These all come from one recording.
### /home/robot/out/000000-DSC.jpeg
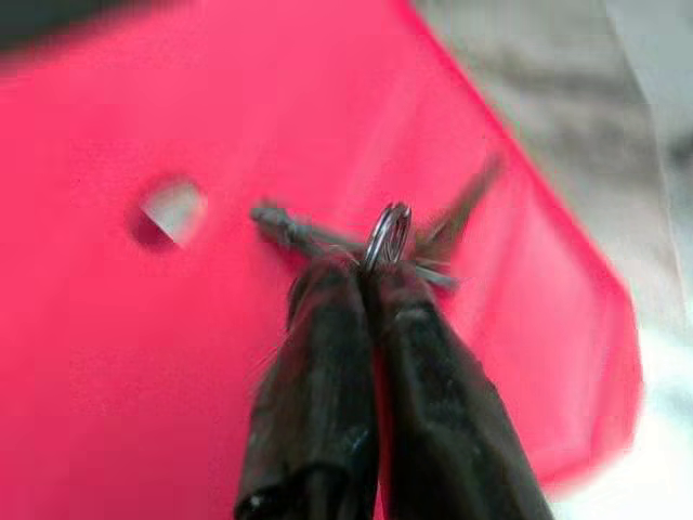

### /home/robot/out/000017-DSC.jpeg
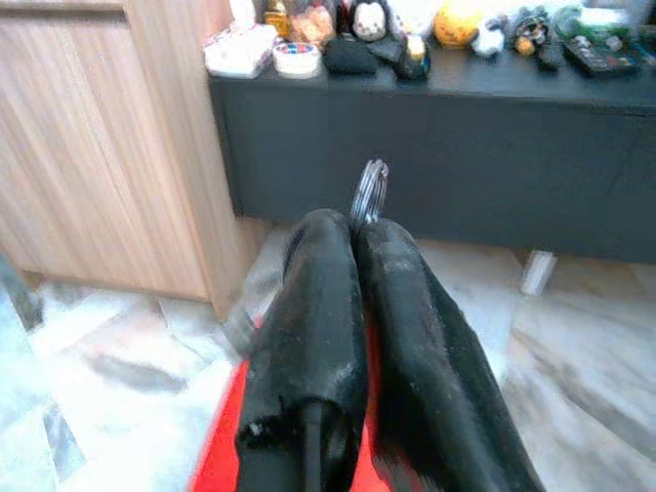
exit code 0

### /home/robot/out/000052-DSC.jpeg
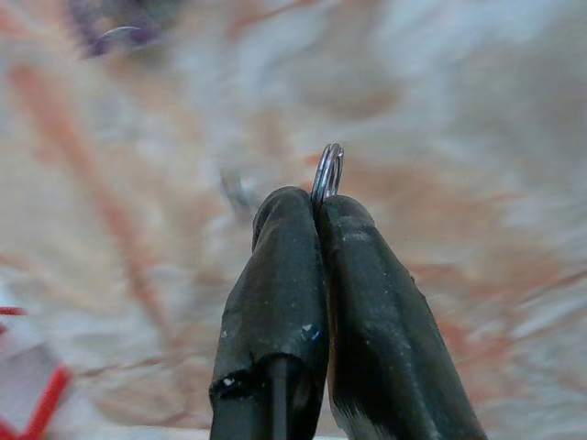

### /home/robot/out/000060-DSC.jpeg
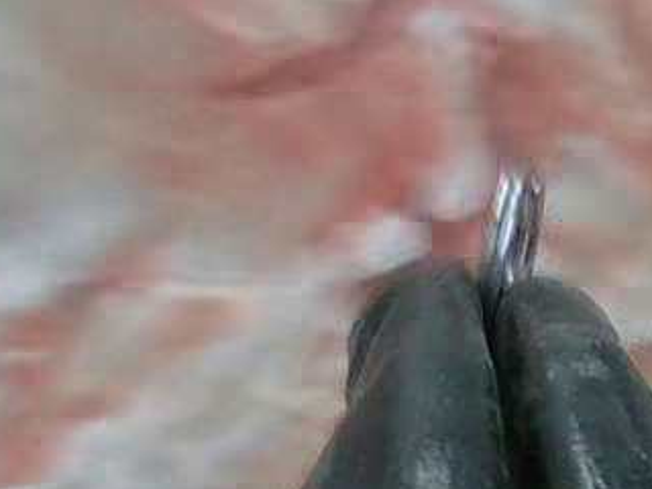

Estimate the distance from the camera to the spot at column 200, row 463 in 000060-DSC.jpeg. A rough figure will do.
0.31 m
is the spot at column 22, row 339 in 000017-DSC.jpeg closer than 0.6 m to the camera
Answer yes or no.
no
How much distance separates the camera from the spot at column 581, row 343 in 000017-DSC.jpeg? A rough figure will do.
0.97 m
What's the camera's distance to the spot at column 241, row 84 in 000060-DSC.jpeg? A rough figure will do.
0.26 m
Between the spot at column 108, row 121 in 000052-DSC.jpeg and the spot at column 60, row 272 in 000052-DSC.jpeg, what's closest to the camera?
the spot at column 108, row 121 in 000052-DSC.jpeg
